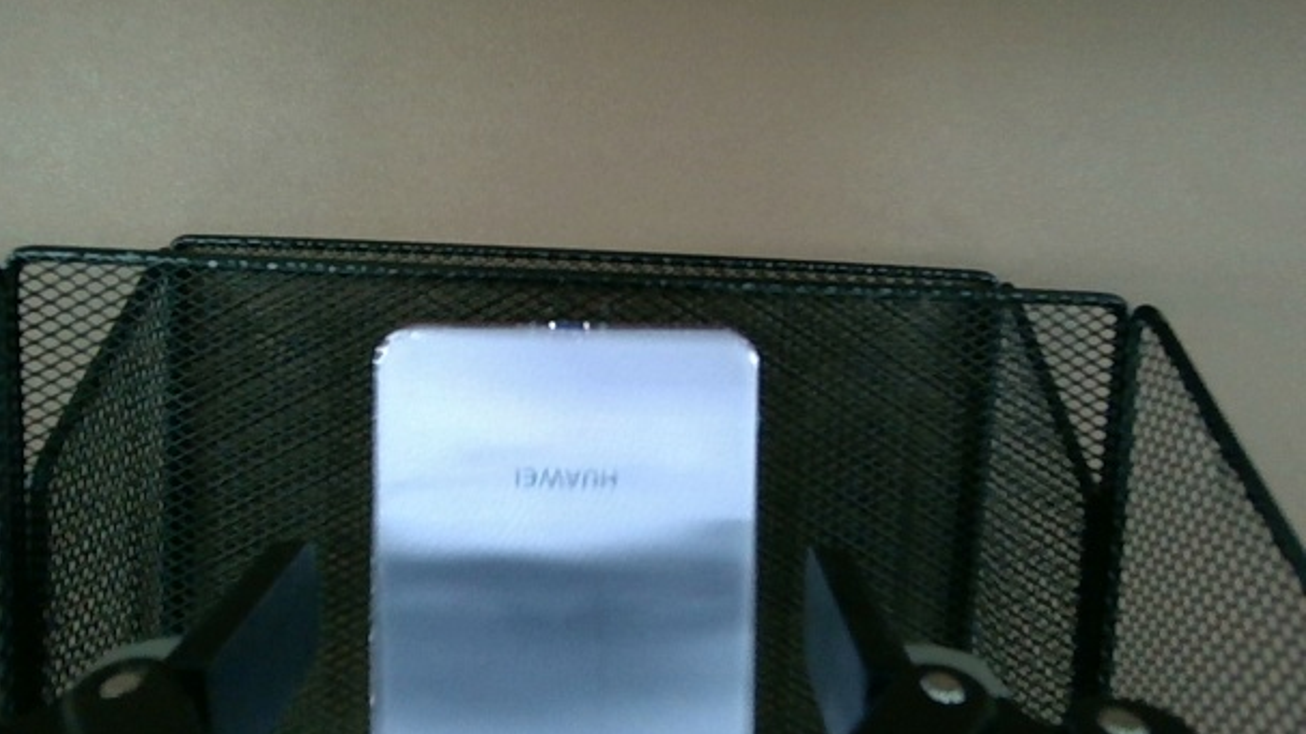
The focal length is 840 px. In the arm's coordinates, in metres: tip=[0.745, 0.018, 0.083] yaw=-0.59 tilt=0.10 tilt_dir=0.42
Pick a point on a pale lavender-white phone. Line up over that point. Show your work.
Pale lavender-white phone: at (566, 545)
Going straight down, the gripper lands at: (568, 567)
Offset right in the picture ~ -0.001 m
Offset up in the picture ~ 0.008 m
Picture right, in the arm's axes = (cos(yaw), sin(yaw)) = (cos(-0.59), sin(-0.59)) = (0.831, -0.556)
Picture up, in the arm's axes = (-sin(yaw), cos(yaw)) = (0.556, 0.831)
Move = offset right * picture right + offset up * picture up = -0.001 * (0.831, -0.556) + 0.008 * (0.556, 0.831) = (0.004, 0.007) m
Target = tip + move = (0.745, 0.018) + (0.004, 0.007) = (0.749, 0.025) m
Length of the move = sqrt(0.004**2 + 0.007**2) = 0.008 m
Lined up before moving (within 0.02 m)? 0.008 < 0.02, so yes
